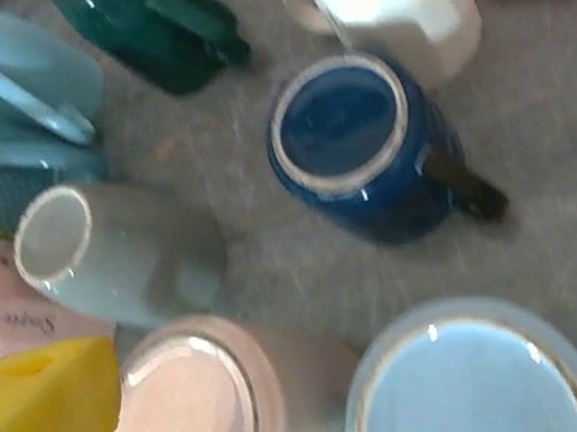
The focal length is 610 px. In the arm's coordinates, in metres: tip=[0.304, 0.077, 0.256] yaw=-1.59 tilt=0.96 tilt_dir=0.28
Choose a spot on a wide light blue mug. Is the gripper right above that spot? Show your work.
Wide light blue mug: pixel (468, 421)
Where the gripper would land: (514, 397)
Error right in the image ≈ -0.019 m
Error up in the image ≈ -0.008 m
Image right, in the arm's axes = (cos(yaw), sin(yaw)) = (cos(-1.59), sin(-1.59)) = (-0.019, -1.000)
Image up, in the arm's axes = (-sin(yaw), cos(yaw)) = (1.000, -0.019)
Move = error right * image right + error up * image up = -0.019 * (-0.019, -1.000) + (-0.008) * (1.000, -0.019) = (-0.008, 0.019) m
Target = tip + move = (0.304, 0.077) + (-0.008, 0.019) = (0.296, 0.096) m
Length of the move = sqrt((-0.008)^2 + 0.019^2) = 0.021 m
Lined up (within 0.02 m)? 0.021 >= 0.02, so no
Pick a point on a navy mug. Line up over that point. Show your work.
Navy mug: pixel (350, 142)
Where the gripper would land: (514, 397)
Error right in the image ≈ -0.062 m
Error up in the image ≈ 0.112 m
Image right, in the arm's axes = (cos(yaw), sin(yaw)) = (cos(-1.59), sin(-1.59)) = (-0.019, -1.000)
Image up, in the arm's axes = (-sin(yaw), cos(yaw)) = (1.000, -0.019)
Move = error right * image right + error up * image up = -0.062 * (-0.019, -1.000) + 0.112 * (1.000, -0.019) = (0.113, 0.060) m
Target = tip + move = (0.304, 0.077) + (0.113, 0.060) = (0.417, 0.137) m
Length of the move = sqrt(0.113^2 + 0.060^2) = 0.128 m
Lined up before moving (within 0.02 m)? 0.128 >= 0.02, so no
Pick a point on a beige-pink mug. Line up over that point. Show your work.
Beige-pink mug: pixel (190, 421)
Where the gripper would land: (514, 397)
Error right in the image ≈ -0.120 m
Error up in the image ≈ -0.008 m
Image right, in the arm's axes = (cos(yaw), sin(yaw)) = (cos(-1.59), sin(-1.59)) = (-0.019, -1.000)
Image up, in the arm's axes = (-sin(yaw), cos(yaw)) = (1.000, -0.019)
Move = error right * image right + error up * image up = -0.120 * (-0.019, -1.000) + (-0.008) * (1.000, -0.019) = (-0.006, 0.120) m
Target = tip + move = (0.304, 0.077) + (-0.006, 0.120) = (0.298, 0.197) m
Length of the move = sqrt((-0.006)^2 + 0.120^2) = 0.120 m
Lined up before moving (within 0.02 m)? 0.120 >= 0.02, so no
